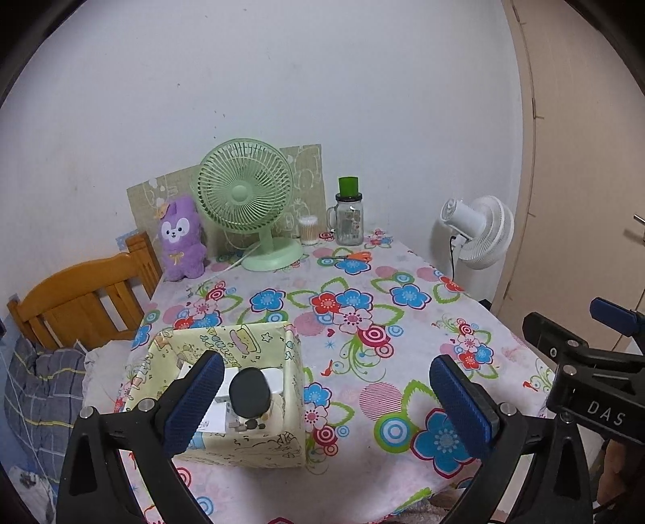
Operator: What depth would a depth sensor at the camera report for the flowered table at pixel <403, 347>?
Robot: 37.0 cm
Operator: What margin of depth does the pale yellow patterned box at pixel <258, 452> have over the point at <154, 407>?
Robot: 11.9 cm
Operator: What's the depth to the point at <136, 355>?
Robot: 37.5 cm
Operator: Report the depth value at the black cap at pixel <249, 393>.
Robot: 26.8 cm
